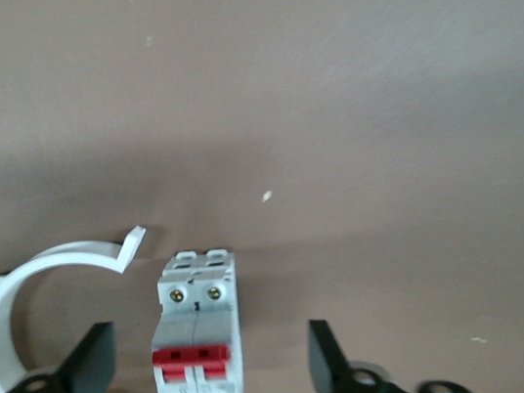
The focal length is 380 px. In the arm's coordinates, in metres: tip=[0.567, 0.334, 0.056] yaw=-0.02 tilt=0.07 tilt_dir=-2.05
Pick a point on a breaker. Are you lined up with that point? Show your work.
Breaker: at (197, 344)
Where the gripper would land: (211, 331)
Offset right in the picture ≈ -0.005 m
Offset up in the picture ≈ -0.001 m
Picture right, in the arm's axes = (cos(yaw), sin(yaw)) = (cos(-0.02), sin(-0.02)) = (1.000, -0.020)
Picture up, in the arm's axes = (-sin(yaw), cos(yaw)) = (0.020, 1.000)
Move = offset right · picture right + offset up · picture up = -0.005 · (1.000, -0.020) + (-0.001) · (0.020, 1.000) = (-0.005, -0.001) m
Goal = tip + move = (0.567, 0.334) + (-0.005, -0.001) = (0.562, 0.333) m
Distance to move = √((-0.005)² + (-0.001)²) = 0.005 m
Lined up (within 0.02 m)? 0.005 < 0.02, so yes
